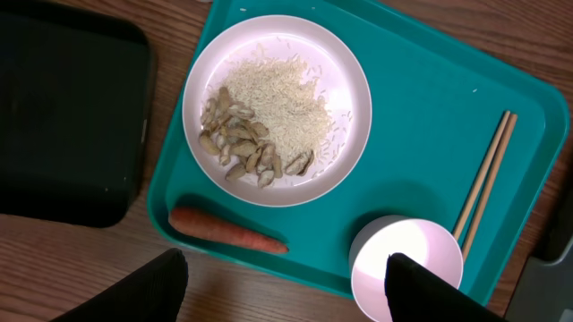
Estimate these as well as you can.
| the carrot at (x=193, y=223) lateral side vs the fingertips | left |
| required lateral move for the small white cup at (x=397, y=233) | right |
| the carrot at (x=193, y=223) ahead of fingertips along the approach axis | 16.0 cm |
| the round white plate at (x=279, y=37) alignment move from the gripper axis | left 0.7 cm / up 5.6 cm |
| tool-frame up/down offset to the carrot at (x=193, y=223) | down 10.9 cm |
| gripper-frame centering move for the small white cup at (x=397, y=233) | right 12.6 cm / down 14.9 cm |
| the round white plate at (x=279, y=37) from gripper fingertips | 25.0 cm |
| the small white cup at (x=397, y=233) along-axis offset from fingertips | 19.2 cm |
